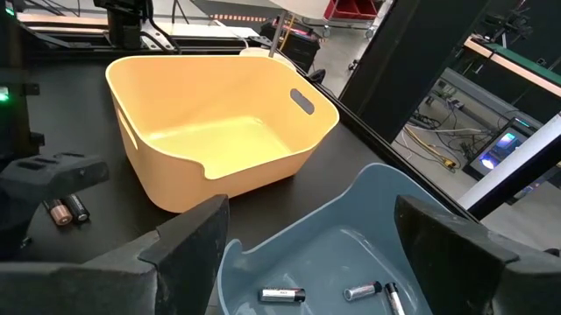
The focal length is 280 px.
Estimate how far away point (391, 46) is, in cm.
127.1
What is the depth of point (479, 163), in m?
2.123
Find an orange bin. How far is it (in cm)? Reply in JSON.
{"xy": [219, 131], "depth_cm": 50.0}
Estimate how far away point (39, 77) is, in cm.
44.3
